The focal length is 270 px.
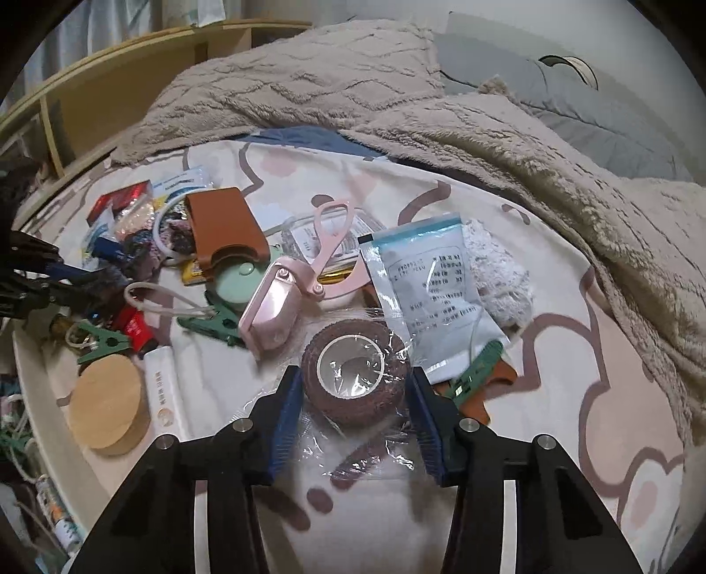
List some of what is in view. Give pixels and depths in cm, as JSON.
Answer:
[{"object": "beige blanket", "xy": [396, 101], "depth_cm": 39.1}, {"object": "brown tape roll", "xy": [353, 375], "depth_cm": 11.1}, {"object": "pale blue pouch", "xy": [432, 287], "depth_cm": 14.7}, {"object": "brown leather case", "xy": [224, 229], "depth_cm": 16.1}]

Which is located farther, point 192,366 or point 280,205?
point 280,205

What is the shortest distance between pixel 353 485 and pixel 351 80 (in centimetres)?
56.9

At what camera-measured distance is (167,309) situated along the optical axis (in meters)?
0.161

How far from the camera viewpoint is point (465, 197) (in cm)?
21.3

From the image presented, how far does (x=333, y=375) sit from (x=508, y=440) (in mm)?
73

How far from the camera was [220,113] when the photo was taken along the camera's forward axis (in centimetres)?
34.6

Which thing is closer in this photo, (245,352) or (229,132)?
(245,352)

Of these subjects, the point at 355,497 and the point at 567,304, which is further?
the point at 567,304

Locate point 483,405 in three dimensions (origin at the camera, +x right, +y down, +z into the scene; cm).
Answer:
(7.0, 5.5, 13.0)

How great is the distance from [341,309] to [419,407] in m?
0.087

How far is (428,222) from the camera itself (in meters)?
0.166

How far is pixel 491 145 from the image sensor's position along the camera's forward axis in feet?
0.774

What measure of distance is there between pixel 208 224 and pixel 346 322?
4.73 inches

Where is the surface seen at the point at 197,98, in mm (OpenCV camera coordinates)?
(-280, -368, 322)

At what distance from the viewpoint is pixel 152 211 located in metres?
0.201

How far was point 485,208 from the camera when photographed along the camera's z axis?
0.674ft

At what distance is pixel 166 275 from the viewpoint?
0.185 meters
